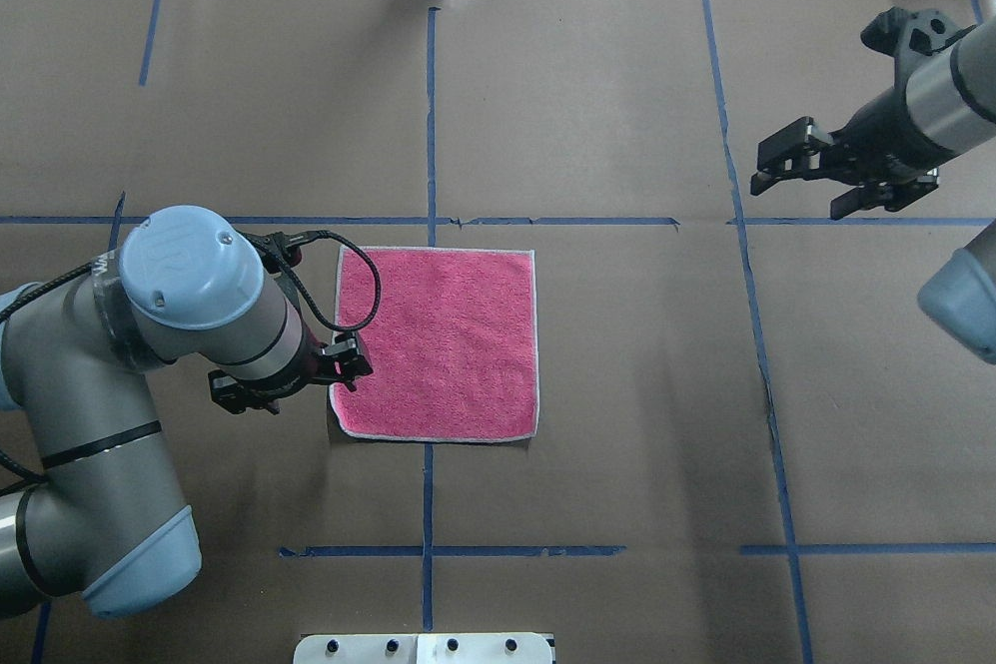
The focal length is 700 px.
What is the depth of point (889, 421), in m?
0.808
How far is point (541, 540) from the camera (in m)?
0.760
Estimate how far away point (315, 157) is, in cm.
93.3
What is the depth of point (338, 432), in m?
0.801
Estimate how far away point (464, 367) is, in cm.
82.7
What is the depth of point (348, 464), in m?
0.789
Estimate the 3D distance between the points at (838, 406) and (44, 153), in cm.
105.2
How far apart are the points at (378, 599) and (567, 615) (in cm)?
20.0
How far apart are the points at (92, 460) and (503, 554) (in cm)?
46.1
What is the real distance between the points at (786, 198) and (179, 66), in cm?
84.3
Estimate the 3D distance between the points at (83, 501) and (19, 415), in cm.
45.3
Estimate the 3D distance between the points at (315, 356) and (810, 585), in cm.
58.2
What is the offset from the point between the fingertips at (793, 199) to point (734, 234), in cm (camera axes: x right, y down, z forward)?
1.7, 1.7, 18.6
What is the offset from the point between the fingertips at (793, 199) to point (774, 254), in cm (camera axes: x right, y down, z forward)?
6.4, 4.3, 17.8
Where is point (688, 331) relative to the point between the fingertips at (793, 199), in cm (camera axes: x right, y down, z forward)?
-5.7, 13.9, 14.2
